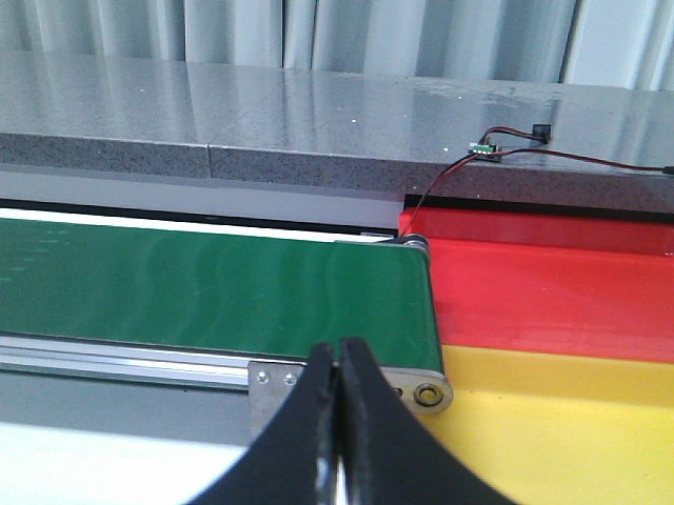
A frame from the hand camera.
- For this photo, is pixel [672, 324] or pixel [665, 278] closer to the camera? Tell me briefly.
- That's pixel [672, 324].
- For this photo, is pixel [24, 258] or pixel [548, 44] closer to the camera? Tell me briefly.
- That's pixel [24, 258].
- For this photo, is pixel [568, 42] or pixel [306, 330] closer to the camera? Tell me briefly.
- That's pixel [306, 330].
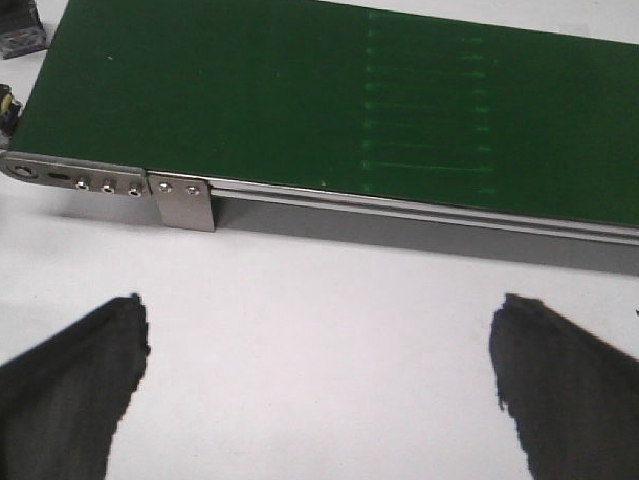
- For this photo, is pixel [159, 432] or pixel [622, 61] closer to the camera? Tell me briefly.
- That's pixel [159, 432].
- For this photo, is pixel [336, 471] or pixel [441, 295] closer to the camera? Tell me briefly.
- That's pixel [336, 471].
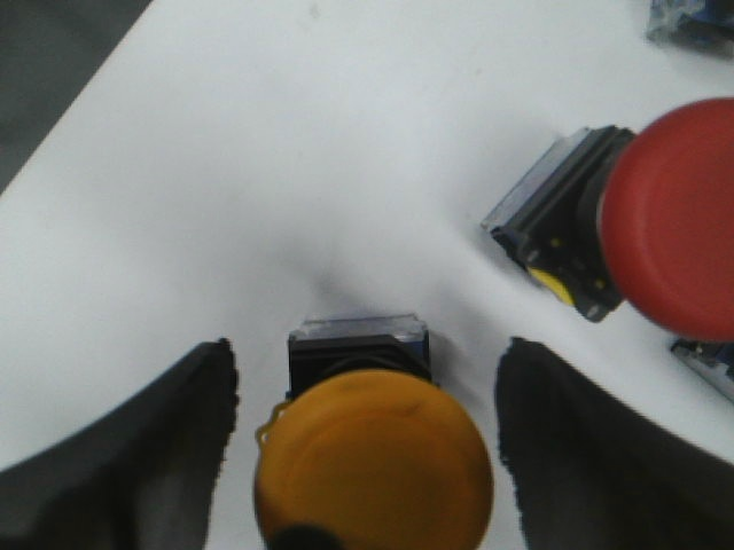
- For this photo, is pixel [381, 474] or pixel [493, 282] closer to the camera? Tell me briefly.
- That's pixel [381, 474].
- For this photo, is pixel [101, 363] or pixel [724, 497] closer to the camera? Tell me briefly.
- That's pixel [724, 497].
